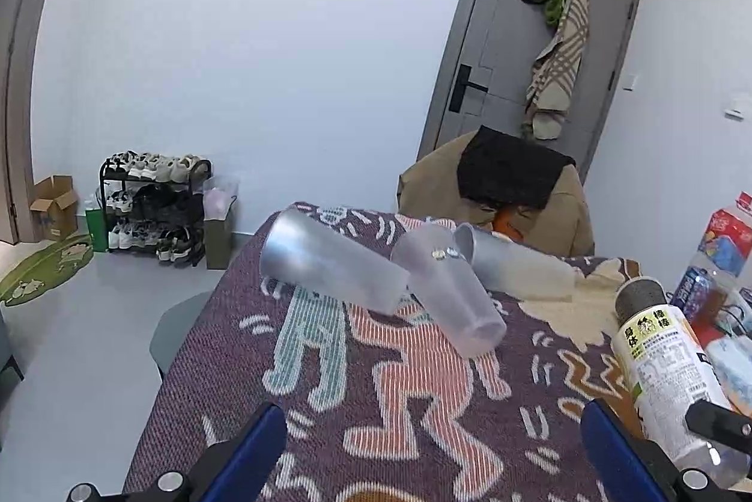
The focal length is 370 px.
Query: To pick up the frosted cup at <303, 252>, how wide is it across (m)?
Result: 0.06 m.
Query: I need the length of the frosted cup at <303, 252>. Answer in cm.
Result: 15 cm.
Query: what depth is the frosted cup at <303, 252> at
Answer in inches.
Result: 14 in.
